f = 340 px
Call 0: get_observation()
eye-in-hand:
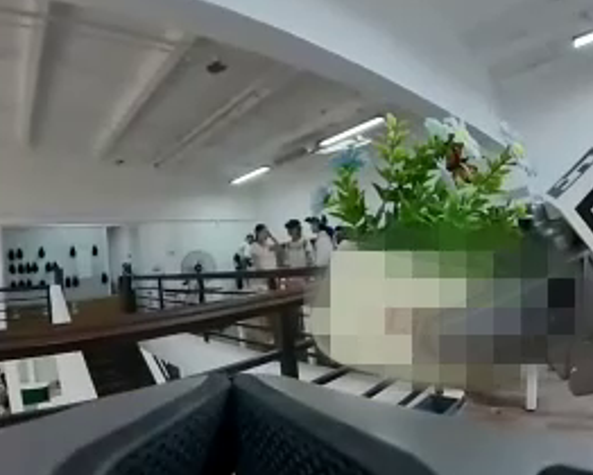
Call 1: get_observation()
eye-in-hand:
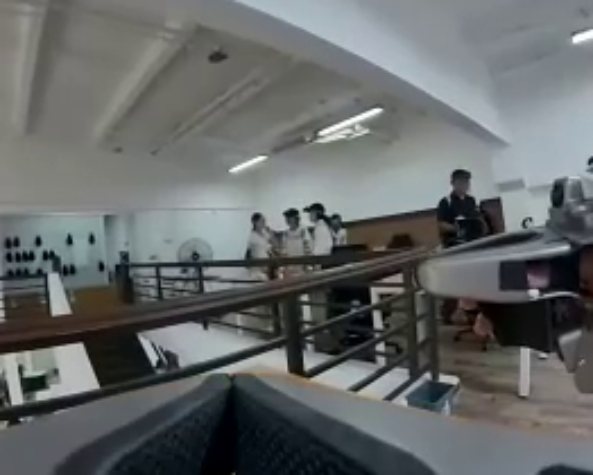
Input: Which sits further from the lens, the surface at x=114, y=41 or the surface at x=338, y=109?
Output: The surface at x=338, y=109.
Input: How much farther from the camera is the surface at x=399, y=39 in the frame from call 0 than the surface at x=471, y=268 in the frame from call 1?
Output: 2.15 m.
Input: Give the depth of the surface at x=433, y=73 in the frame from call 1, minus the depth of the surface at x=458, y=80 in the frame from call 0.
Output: -0.55 m.
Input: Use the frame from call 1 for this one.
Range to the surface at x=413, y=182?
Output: 5.41 m.
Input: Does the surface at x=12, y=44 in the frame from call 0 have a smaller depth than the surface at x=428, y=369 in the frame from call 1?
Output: No.
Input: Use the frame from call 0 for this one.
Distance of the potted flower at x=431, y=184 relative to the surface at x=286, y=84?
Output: 4.58 m.
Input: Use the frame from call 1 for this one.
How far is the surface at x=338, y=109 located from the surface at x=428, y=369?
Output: 4.29 m.
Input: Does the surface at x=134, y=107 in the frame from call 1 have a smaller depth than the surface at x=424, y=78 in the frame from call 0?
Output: No.
